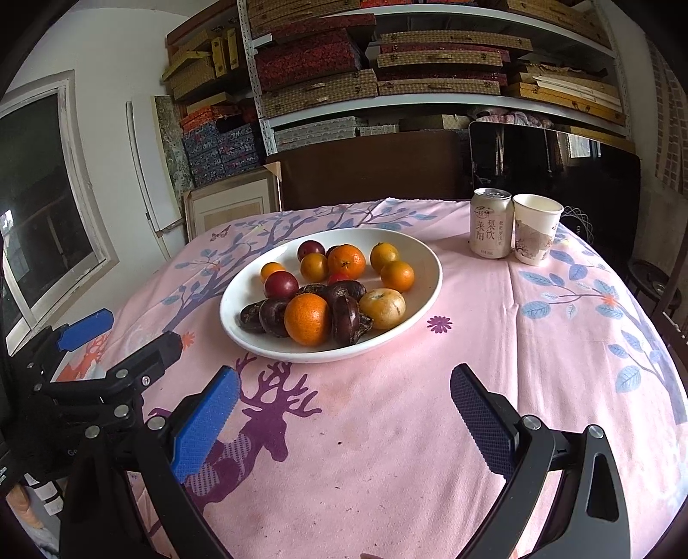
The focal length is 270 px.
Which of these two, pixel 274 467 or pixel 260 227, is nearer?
pixel 274 467

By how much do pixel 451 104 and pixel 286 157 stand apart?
0.815 metres

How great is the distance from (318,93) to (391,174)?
492mm

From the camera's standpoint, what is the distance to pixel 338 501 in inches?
5.24

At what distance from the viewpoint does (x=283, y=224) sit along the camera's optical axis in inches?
21.77

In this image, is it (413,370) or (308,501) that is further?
(413,370)

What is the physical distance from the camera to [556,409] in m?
0.141

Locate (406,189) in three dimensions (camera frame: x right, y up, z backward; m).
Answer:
(0.262, 0.444, -1.056)

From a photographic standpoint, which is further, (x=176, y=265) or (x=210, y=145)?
(x=210, y=145)

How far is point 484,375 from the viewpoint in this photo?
0.191 metres

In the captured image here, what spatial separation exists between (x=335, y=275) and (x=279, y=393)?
0.458 ft

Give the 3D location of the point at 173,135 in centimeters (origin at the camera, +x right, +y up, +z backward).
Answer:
(-102.9, 94.0, -111.7)

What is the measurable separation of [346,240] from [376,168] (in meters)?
0.804

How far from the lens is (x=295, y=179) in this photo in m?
1.148

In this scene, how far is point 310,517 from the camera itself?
0.125 metres

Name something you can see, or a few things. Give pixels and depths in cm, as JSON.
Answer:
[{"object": "tabletop", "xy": [387, 451], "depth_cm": 15.9}, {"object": "white plate", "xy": [425, 258], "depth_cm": 30.1}]

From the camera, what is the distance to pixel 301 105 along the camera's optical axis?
0.950 metres

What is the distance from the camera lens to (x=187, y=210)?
1.279m
